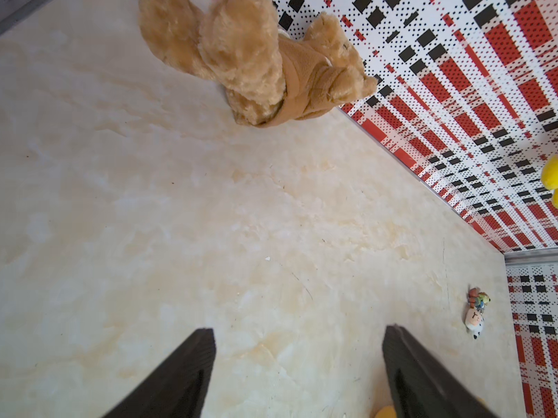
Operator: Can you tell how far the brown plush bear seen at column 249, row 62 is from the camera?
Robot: That's 192 mm.
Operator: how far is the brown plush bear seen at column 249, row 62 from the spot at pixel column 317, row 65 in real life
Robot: Somewhere around 135 mm.
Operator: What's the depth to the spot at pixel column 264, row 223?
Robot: Somewhere near 324 mm.
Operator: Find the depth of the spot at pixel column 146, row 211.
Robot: Roughly 261 mm.
